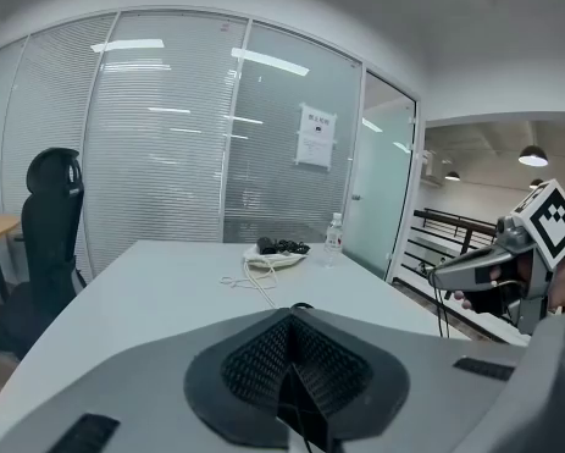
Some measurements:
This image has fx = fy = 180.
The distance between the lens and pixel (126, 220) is 43.6 in.
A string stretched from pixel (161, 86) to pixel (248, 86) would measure 24.4 in.
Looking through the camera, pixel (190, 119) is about 42.5 in away.
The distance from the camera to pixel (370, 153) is 75.0 in.
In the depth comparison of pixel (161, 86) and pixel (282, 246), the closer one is pixel (282, 246).
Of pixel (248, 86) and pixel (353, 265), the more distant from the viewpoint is pixel (248, 86).
